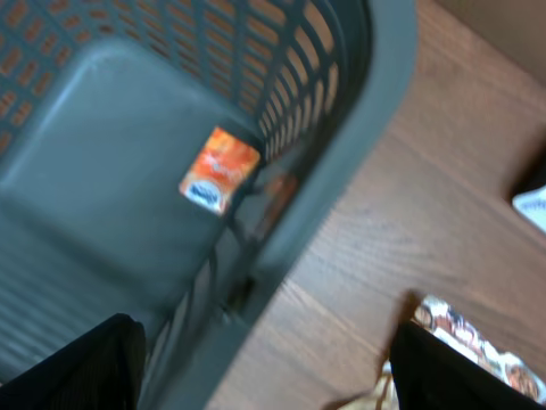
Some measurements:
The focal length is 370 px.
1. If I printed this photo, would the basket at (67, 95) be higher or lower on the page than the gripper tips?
Higher
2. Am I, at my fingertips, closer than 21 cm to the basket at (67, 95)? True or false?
False
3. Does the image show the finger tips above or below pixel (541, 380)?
Above
